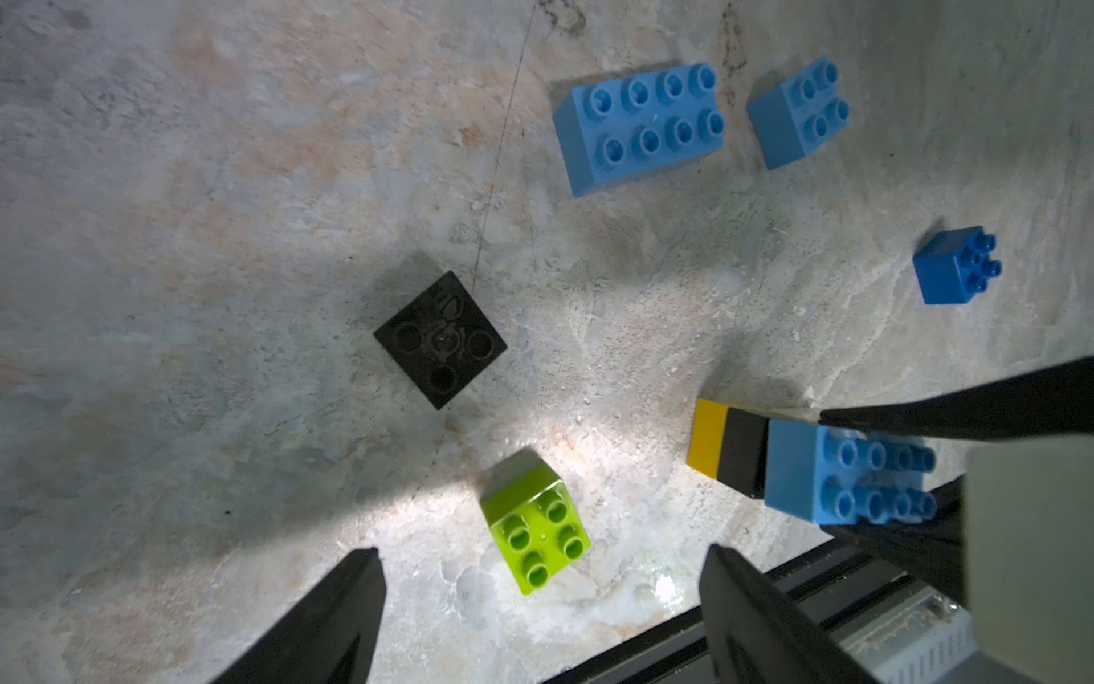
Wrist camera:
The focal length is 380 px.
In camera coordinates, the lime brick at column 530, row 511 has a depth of 14 centimeters.
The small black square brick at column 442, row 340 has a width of 3 centimeters.
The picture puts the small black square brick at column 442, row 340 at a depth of 13 centimeters.
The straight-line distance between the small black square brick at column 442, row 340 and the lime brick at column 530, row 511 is 7 centimeters.
